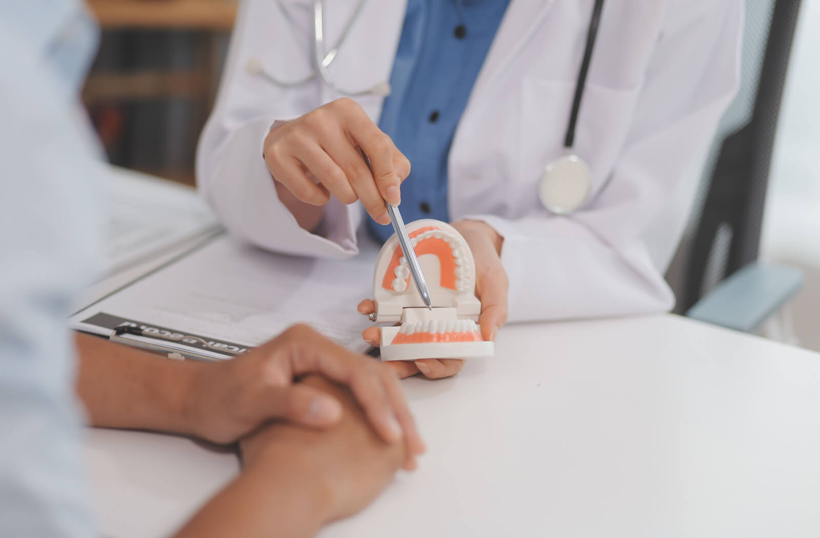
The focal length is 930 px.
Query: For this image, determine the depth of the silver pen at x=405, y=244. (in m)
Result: It's roughly 0.623 metres from the lens.
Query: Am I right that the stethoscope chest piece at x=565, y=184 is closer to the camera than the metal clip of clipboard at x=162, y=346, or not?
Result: no
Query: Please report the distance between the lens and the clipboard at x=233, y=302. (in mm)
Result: Somewhere near 705 millimetres.
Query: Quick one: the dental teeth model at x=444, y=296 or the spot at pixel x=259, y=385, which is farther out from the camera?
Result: The dental teeth model at x=444, y=296.
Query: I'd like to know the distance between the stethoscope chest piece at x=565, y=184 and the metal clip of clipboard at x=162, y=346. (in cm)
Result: I get 37.1 centimetres.
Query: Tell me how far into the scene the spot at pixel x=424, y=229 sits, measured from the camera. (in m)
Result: Maybe 0.636 metres.
